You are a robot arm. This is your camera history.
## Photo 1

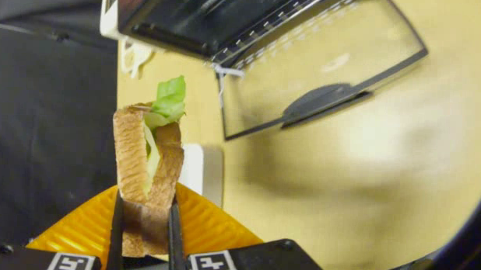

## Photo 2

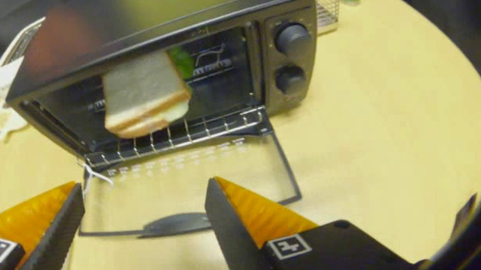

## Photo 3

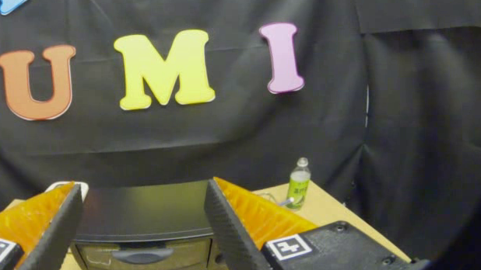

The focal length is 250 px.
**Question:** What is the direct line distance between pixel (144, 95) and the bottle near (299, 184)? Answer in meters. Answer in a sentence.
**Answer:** The bottle near (299, 184) lies at a distance from pixel (144, 95) of about 0.634 meters.

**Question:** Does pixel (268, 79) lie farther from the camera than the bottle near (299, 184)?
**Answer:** Yes

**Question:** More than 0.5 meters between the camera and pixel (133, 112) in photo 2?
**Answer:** No

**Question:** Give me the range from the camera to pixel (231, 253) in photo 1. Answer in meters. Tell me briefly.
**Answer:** Pixel (231, 253) in photo 1 sits 0.079 meters from the camera.

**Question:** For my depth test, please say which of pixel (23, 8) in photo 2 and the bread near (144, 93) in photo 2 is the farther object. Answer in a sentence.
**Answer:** Of pixel (23, 8) in photo 2 and the bread near (144, 93) in photo 2, the more distant from the viewpoint is pixel (23, 8) in photo 2.

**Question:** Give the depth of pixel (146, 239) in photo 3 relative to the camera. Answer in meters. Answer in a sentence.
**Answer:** The z-distance from the camera to pixel (146, 239) in photo 3 is 0.410 meters.

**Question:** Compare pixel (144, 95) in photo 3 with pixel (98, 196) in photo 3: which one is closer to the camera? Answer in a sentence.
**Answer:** The nearer to the camera, of pixel (144, 95) in photo 3 and pixel (98, 196) in photo 3, is pixel (98, 196) in photo 3.

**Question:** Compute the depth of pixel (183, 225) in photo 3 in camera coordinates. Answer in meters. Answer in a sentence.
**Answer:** Looking through the camera, pixel (183, 225) in photo 3 is about 0.467 meters away.

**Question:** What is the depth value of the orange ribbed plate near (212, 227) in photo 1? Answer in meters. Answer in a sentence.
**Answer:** Along the camera's viewing axis, the orange ribbed plate near (212, 227) in photo 1 is 0.106 meters out.

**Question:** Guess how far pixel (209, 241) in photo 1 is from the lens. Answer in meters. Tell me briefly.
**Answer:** Pixel (209, 241) in photo 1 sits 0.094 meters from the camera.

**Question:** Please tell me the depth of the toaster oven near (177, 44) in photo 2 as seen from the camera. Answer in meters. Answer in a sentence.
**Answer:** Looking through the camera, the toaster oven near (177, 44) in photo 2 is about 0.184 meters away.

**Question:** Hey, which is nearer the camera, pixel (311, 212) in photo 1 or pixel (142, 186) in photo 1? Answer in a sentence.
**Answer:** Between pixel (311, 212) in photo 1 and pixel (142, 186) in photo 1, the one closer to the camera is pixel (142, 186) in photo 1.

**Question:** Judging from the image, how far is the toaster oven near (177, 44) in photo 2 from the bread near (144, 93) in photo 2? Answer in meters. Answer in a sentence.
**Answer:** From the toaster oven near (177, 44) in photo 2 to the bread near (144, 93) in photo 2 it is 0.096 meters.

